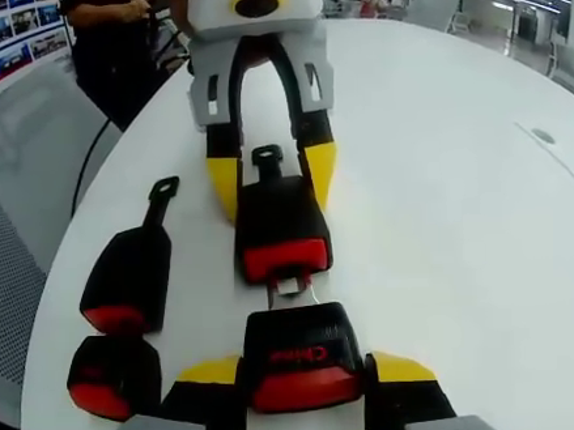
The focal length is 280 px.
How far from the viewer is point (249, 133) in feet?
0.96

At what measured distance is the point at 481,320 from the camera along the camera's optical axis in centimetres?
11.2

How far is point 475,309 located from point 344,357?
0.09m

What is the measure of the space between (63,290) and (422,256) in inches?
10.63

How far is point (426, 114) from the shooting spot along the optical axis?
0.947 feet

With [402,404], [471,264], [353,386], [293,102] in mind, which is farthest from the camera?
[293,102]

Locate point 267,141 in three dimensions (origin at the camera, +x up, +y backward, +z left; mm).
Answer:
(74, -271, 20)

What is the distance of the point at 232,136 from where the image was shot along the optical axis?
0.17 metres

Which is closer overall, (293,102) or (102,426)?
(102,426)

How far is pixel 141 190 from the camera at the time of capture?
246mm

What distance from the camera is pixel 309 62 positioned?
15.7cm

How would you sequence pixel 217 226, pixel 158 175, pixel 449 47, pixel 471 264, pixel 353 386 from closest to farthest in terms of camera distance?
pixel 353 386 → pixel 471 264 → pixel 217 226 → pixel 158 175 → pixel 449 47

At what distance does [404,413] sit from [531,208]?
0.688 ft

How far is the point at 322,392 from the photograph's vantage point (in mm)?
84

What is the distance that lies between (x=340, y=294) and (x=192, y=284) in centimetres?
8.8

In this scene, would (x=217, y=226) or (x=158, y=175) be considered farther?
(x=158, y=175)

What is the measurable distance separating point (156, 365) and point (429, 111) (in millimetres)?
367

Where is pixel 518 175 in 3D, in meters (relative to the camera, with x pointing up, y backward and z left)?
(0.043, -0.192, -0.219)

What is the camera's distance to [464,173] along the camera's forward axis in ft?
0.66

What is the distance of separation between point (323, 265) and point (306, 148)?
0.07 meters

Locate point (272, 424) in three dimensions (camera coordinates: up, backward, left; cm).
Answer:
(-9.1, -9.5, 0.7)

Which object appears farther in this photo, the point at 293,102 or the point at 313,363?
the point at 293,102

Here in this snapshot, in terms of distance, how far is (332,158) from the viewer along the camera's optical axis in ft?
0.56
